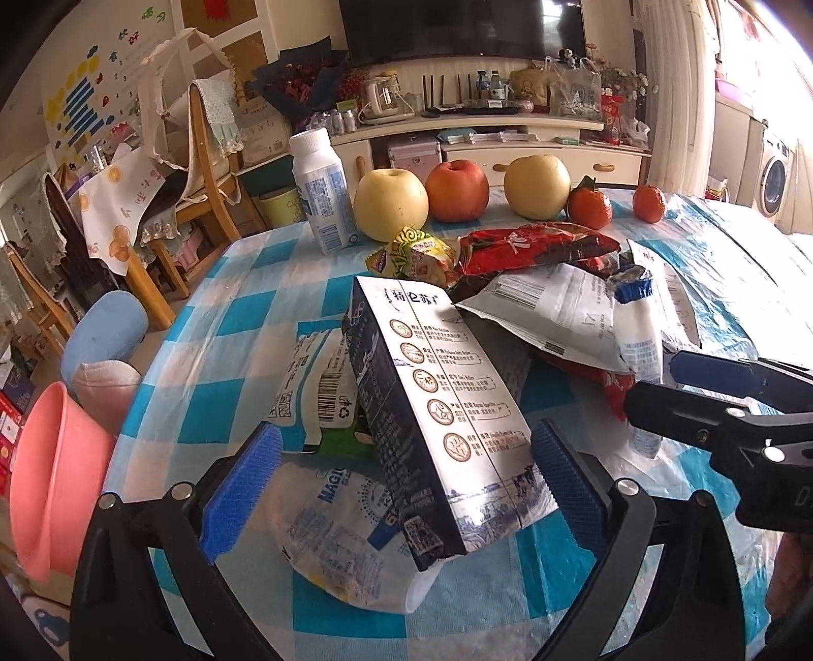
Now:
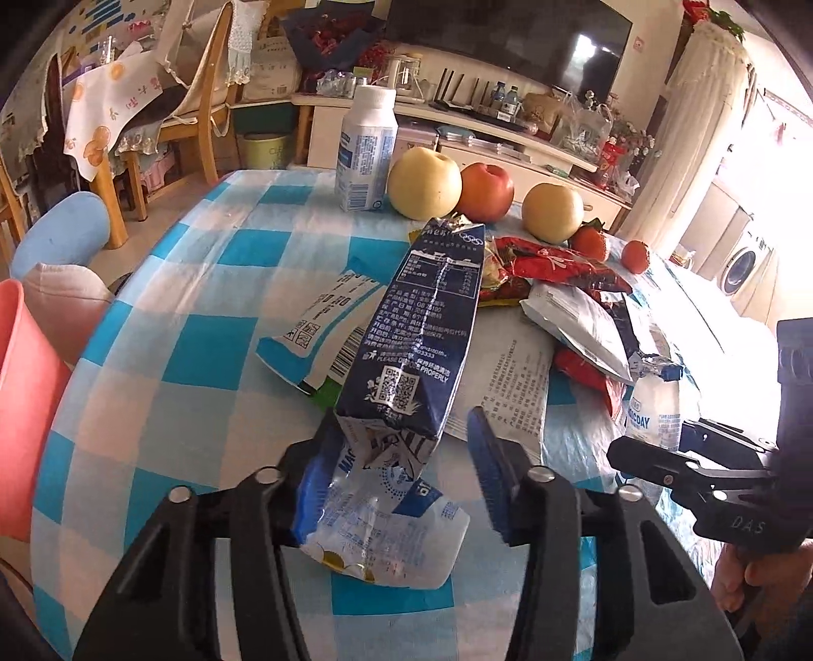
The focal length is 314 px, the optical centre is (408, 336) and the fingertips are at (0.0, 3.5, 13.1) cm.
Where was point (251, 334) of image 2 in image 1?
[240, 392]
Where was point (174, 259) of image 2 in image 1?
[184, 339]
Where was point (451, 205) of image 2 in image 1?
[422, 215]
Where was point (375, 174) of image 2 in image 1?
[338, 212]
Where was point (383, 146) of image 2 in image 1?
[334, 184]
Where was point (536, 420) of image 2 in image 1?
[514, 432]
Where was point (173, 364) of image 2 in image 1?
[185, 428]
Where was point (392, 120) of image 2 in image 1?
[333, 156]
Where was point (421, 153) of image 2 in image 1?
[374, 176]
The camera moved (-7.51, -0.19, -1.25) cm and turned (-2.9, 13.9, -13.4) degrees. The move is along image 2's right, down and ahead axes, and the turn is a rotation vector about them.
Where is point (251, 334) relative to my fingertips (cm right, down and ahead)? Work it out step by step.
Match in image 1: (240, 392)
Lens distortion: too large to triangulate
Depth by eye ≈ 18.3 cm
Right of the camera ≈ -10.1 cm
Down from the camera ≈ -0.2 cm
Offset = (right, down, depth) - fingertips = (-10.1, -0.2, 18.3) - (0.0, 3.5, 13.1) = (-10.1, -3.7, 5.2) cm
Between the fingers? no
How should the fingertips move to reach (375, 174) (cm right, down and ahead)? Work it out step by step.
Match in image 1: (338, 212)
Lens distortion: noticeable, but triangulation still works here
Without the rotation = (338, 212) rotated by (2.9, -13.9, 13.4) degrees = (287, 159)
Disparity in x = 287 - 375 = -88 px
Pixels from centre = 287 - 408 = -121 px
Depth = (focal length * move right - pixels from centre * move ahead) / disparity = (314 * (-7.51) - (-121) * (-1.25)) / (-88) = (-2358.14 - 151.25) / (-88) = -2509.39 / (-88) = 28.5 cm
Right of the camera ≈ -3.4 cm
Down from the camera ≈ -16.4 cm
Offset = (right, down, depth) - fingertips = (-3.4, -16.4, 28.5) - (0.0, 3.5, 13.1) = (-3.4, -19.9, 15.4) cm
Between the fingers? no
